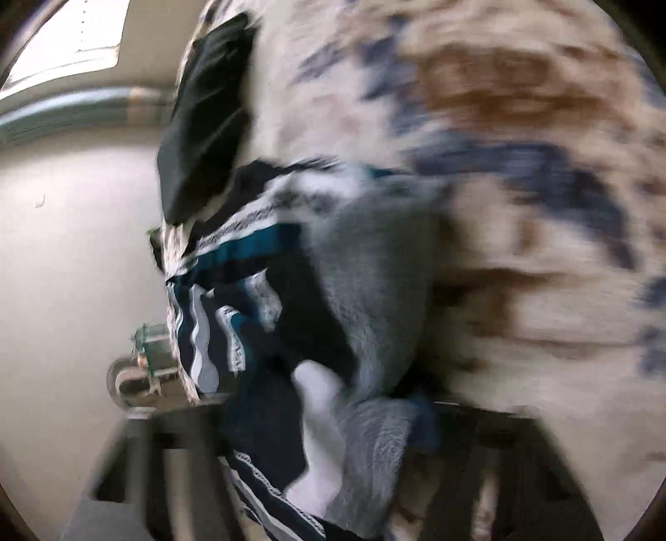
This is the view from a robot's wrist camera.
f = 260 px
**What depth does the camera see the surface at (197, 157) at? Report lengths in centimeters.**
22.9

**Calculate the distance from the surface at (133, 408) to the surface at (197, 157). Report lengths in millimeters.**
2114

